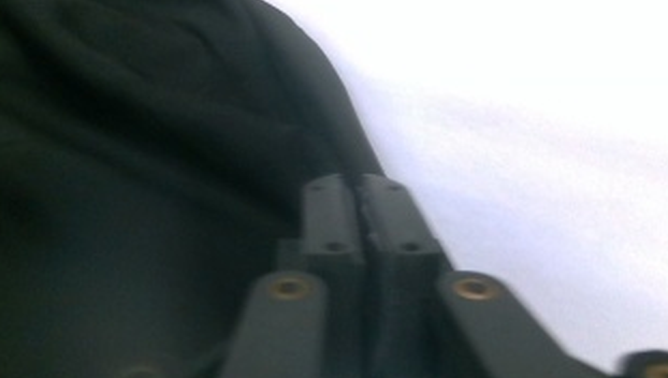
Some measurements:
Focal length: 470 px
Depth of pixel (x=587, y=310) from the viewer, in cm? 13.9
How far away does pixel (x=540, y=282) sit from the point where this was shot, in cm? 14.3
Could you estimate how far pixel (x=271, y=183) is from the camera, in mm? 151
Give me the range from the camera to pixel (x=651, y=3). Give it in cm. 19.6
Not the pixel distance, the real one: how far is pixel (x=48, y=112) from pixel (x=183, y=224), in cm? 6.9
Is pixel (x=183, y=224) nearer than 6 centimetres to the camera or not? No
